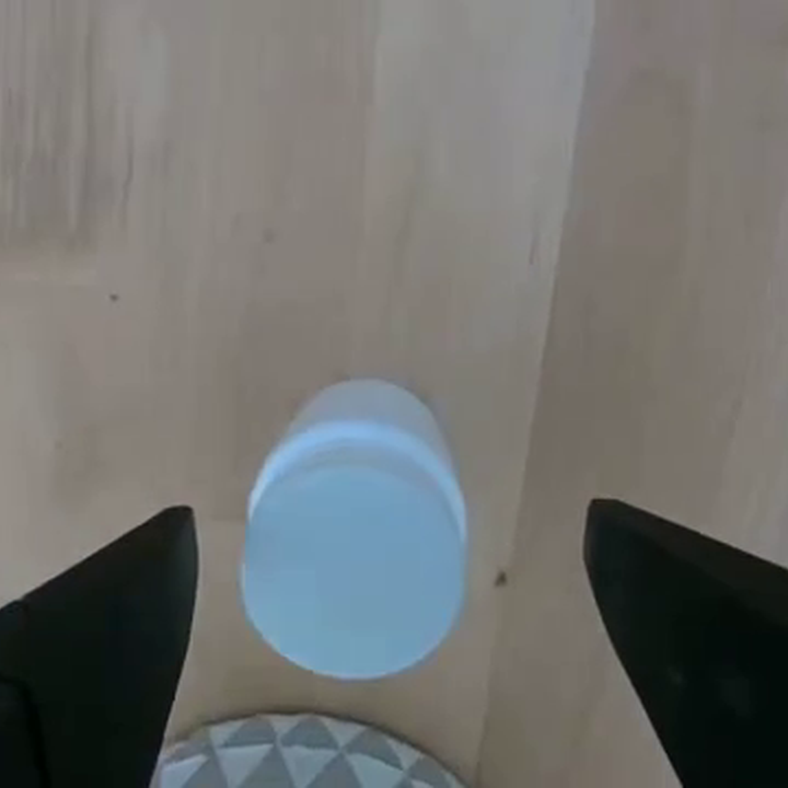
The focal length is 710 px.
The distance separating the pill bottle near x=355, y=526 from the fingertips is 5 mm.
